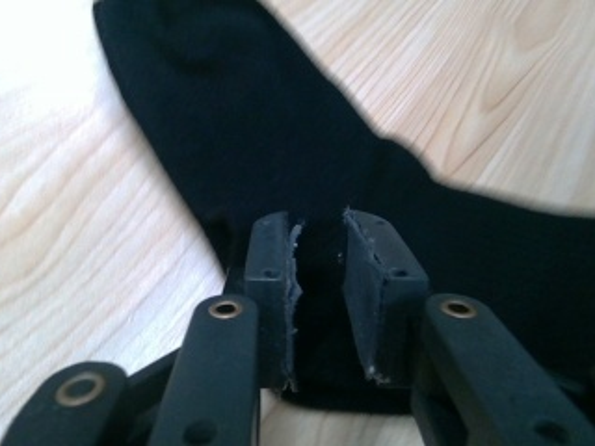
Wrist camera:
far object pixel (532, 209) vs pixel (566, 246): pixel (532, 209)
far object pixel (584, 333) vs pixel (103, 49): pixel (103, 49)
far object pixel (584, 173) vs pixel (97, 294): pixel (584, 173)
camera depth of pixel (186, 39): 0.170 m
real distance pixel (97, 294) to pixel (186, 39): 0.112 m
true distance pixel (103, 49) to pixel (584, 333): 0.208 m
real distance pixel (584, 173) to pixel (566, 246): 0.071 m
